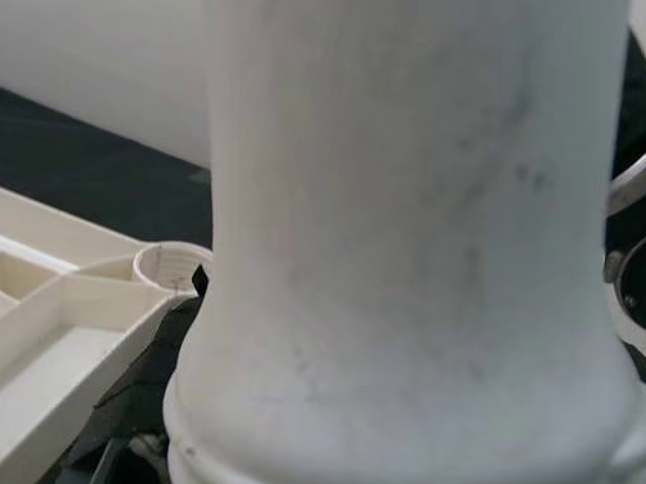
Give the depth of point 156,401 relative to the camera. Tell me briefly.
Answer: Roughly 7 cm.
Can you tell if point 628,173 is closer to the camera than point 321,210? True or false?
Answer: False.
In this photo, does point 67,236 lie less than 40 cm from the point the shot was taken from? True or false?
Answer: True.
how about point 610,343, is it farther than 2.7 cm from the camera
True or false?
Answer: True.
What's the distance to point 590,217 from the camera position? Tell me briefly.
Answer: About 6 cm from the camera.
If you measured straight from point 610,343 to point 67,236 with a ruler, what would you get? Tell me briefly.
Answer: Somewhere around 32 cm.
